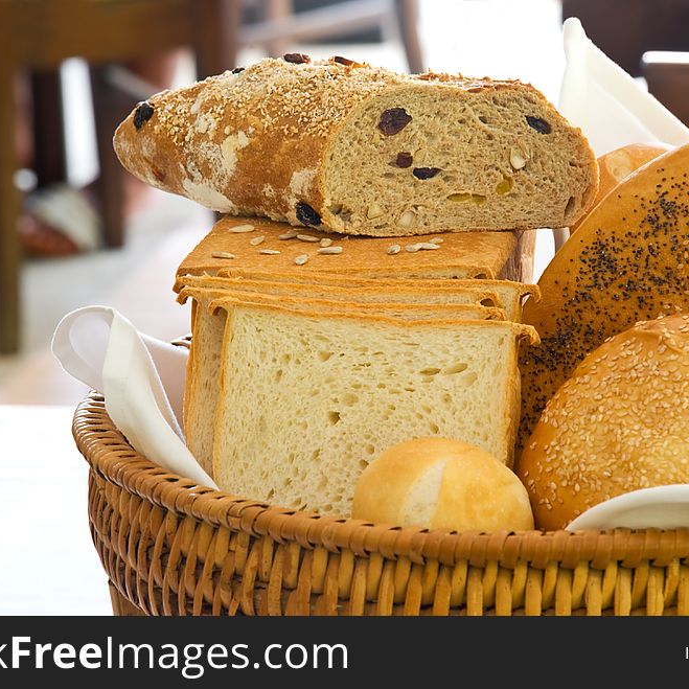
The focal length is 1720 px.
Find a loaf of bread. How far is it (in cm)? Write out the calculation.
Position in the image: (365, 151)
Edges: (118, 130), (595, 167)
Size in the image = sqrt((595 - 118)^2 + (167 - 130)^2) = 478 px
Actual size: about 17.3 cm
Distance from the camera = focal length * actual size / size in the image = 1720 * 17.3 / 478 = 62.3 cm
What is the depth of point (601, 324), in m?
0.581
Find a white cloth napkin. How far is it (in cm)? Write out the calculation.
Position in the image: (131, 382)
Edges: (76, 311), (210, 486)
Size in the image = sqrt((210 - 76)^2 + (486 - 311)^2) = 220 px
Actual size: about 7.2 cm
Distance from the camera = focal length * actual size / size in the image = 1720 * 7.2 / 220 = 56.3 cm
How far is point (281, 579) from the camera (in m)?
0.485
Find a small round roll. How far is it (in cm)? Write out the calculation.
Position in the image: (442, 488)
Edges: (359, 480), (528, 499)
Size in the image = sqrt((528 - 359)^2 + (499 - 480)^2) = 170 px
Actual size: about 5.0 cm
Distance from the camera = focal length * actual size / size in the image = 1720 * 5.0 / 170 = 50.6 cm
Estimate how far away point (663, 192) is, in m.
0.572
